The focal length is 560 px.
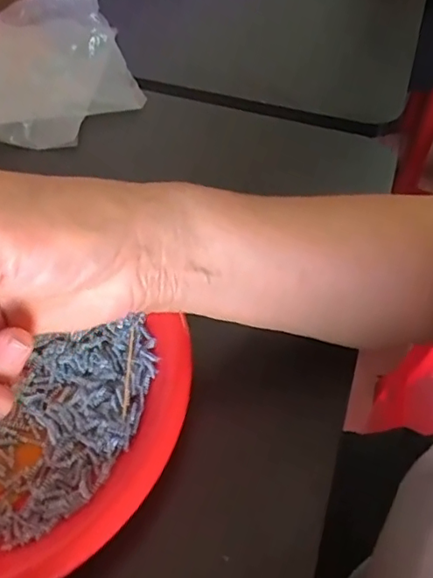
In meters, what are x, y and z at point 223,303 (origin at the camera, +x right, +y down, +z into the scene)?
(0.003, 0.007, 0.268)

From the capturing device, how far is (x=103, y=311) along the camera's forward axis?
239 mm

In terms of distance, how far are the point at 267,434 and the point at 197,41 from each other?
53.5cm

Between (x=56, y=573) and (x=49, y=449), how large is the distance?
0.208 ft

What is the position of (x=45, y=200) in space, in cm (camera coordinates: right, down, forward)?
(-6.3, -3.3, 20.6)

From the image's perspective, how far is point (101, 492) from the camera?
0.901 ft

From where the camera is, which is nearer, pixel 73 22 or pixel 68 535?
pixel 68 535

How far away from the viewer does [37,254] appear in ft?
0.656

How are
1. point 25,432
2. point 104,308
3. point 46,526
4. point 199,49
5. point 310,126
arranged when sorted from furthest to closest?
point 199,49 → point 310,126 → point 25,432 → point 46,526 → point 104,308

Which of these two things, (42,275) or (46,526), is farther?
(46,526)

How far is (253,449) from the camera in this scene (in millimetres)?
363

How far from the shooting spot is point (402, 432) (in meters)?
0.543

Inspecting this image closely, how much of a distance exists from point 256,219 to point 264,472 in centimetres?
18.0

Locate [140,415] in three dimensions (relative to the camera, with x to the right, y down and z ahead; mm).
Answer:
(-40, 66, 299)

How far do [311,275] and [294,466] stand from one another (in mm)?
150

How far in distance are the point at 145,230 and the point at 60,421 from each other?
0.426 ft

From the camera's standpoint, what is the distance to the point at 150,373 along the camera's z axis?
31.4cm

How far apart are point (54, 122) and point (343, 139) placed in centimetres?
24.8

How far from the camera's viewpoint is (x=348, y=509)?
55.8 cm

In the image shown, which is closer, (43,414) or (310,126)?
(43,414)

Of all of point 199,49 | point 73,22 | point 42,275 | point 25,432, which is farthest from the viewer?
point 199,49

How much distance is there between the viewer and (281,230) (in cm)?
26.9

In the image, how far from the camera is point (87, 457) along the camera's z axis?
291mm
